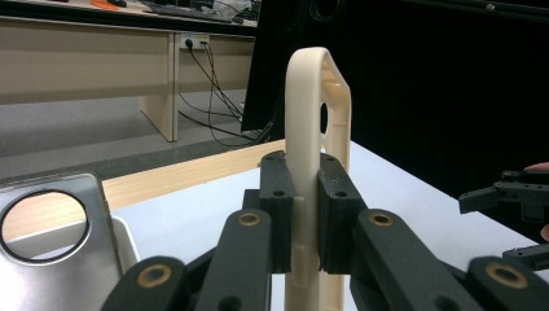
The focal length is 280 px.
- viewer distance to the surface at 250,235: 6.4 centimeters.
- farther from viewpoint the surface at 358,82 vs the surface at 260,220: The surface at 358,82.
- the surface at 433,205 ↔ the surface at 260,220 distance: 53.2 centimeters.
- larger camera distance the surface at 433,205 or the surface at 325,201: The surface at 433,205.
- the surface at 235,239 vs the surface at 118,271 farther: The surface at 118,271.
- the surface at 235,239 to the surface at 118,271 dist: 21.8 centimeters.
